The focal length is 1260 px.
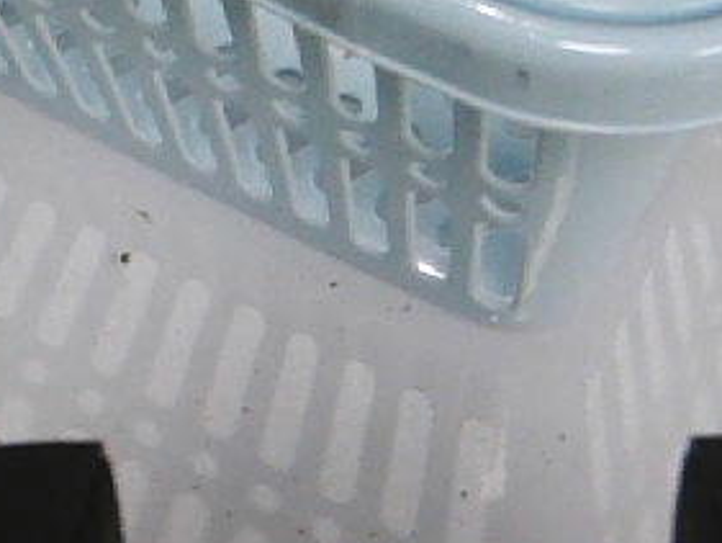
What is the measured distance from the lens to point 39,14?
0.341 metres

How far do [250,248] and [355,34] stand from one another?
181 mm

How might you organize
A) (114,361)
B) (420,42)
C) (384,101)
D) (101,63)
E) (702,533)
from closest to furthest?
(702,533)
(420,42)
(384,101)
(101,63)
(114,361)

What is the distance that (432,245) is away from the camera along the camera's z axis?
35.4cm

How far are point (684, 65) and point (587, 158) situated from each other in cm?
5.9

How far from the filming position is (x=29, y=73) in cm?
38.9

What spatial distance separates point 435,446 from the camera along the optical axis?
0.367m

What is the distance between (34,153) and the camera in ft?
1.350

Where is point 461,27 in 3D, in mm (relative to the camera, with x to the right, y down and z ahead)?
(16, -40, 204)

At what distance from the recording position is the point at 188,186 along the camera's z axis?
1.324 ft

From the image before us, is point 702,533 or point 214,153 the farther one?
point 214,153

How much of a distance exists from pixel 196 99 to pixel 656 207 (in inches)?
6.08

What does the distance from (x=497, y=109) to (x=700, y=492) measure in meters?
0.118

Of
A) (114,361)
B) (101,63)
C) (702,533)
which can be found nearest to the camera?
(702,533)

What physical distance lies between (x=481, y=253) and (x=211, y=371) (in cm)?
9.2

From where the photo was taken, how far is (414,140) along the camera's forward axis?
0.938 ft

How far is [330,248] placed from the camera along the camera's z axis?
384 mm

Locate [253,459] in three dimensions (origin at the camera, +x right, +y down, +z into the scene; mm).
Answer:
(-31, 53, 366)

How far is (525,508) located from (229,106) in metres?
0.138

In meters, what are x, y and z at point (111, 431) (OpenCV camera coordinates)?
(-0.072, 0.046, 0.370)

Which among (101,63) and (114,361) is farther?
(114,361)

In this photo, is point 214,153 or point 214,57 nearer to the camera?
point 214,57

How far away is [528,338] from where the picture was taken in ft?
1.248
